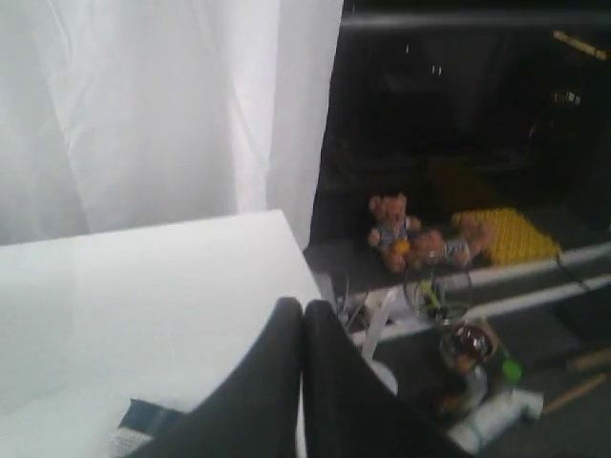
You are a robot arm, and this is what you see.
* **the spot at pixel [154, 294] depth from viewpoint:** 60.8 centimetres
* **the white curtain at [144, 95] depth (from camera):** 69.6 centimetres
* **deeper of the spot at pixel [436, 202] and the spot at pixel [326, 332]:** the spot at pixel [436, 202]
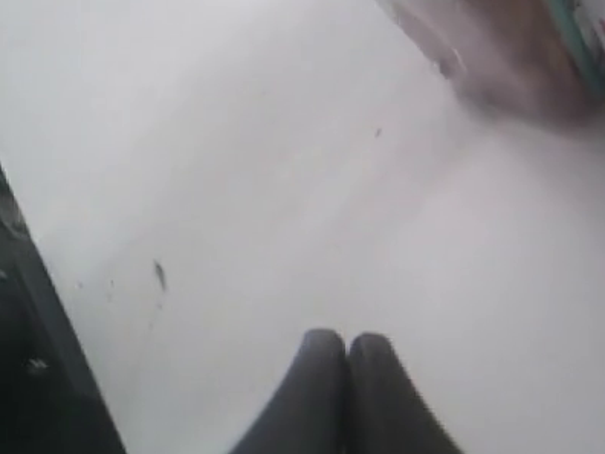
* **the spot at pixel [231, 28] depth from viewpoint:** 46.7 centimetres
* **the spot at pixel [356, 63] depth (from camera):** 40.4 centimetres
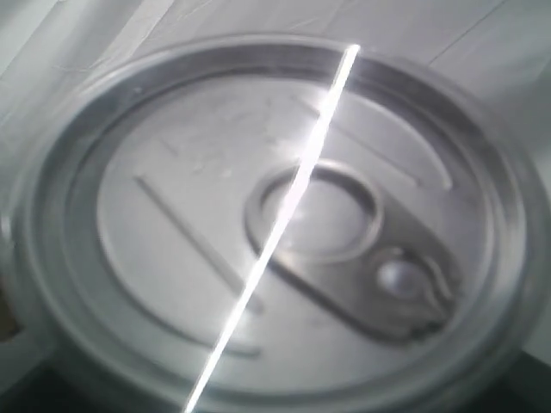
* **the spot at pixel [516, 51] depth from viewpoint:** 47.0 centimetres
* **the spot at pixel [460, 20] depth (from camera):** 50.5 centimetres
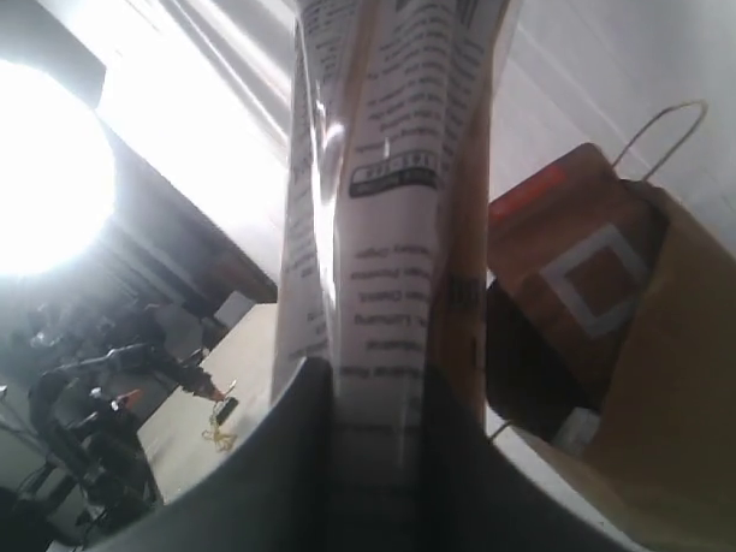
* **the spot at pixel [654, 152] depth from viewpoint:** 67.3 centimetres
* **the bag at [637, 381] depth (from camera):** 33.3 centimetres
